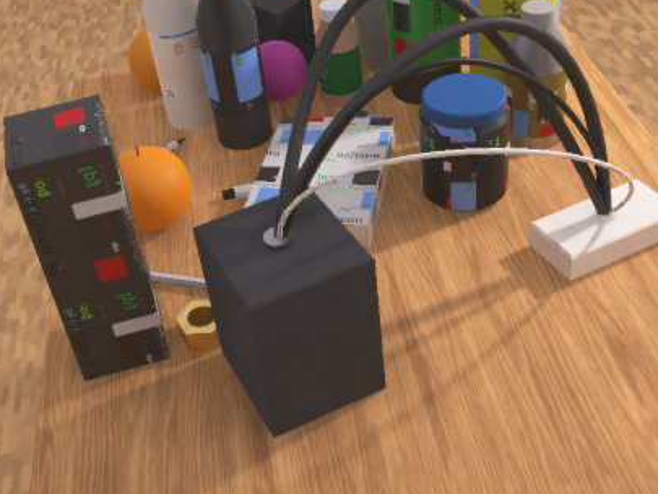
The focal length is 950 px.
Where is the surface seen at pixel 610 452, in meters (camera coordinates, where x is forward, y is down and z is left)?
(0.663, 0.139, -0.190)

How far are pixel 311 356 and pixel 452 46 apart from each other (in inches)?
17.89

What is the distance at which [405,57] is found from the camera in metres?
0.648

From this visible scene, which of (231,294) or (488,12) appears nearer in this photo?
(231,294)

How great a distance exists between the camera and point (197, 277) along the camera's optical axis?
84.1cm

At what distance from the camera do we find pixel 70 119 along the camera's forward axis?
2.168 feet

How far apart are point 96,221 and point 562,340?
14.35 inches

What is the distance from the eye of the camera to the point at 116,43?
110.54 inches

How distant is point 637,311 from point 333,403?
25.2cm

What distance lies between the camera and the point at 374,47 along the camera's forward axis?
1.062 m

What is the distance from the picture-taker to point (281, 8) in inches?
41.31

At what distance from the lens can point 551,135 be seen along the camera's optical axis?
93.0cm

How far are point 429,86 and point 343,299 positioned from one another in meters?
0.280

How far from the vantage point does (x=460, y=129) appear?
0.818 m

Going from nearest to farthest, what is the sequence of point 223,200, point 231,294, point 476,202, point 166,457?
1. point 231,294
2. point 166,457
3. point 476,202
4. point 223,200

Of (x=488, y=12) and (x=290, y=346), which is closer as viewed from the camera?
(x=290, y=346)

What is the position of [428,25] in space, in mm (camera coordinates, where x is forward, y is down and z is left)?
(962, -223, -99)
